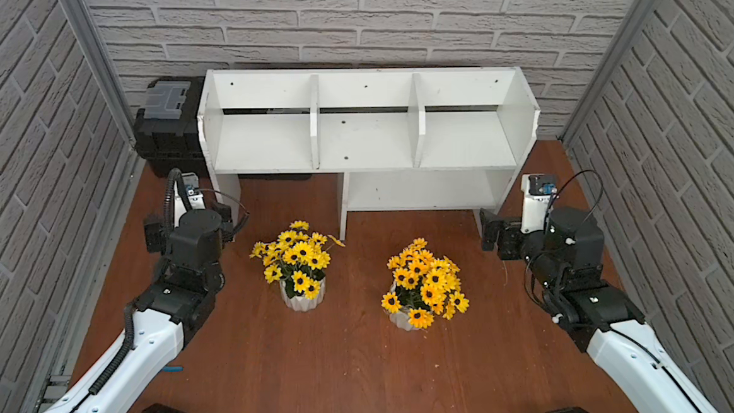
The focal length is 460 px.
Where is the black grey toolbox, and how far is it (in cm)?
(166, 130), 102.6 cm
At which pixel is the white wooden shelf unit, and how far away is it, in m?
(400, 137), 0.894 m
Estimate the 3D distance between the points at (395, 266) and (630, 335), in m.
0.384
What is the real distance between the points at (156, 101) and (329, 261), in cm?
56.1
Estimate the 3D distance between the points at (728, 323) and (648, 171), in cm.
32.5
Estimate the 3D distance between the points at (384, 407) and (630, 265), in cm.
64.7
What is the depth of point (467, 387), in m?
0.835
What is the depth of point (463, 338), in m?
0.896
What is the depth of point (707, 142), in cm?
81.1
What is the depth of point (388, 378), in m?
0.850
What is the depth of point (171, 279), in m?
0.629
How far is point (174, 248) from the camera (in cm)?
60.3
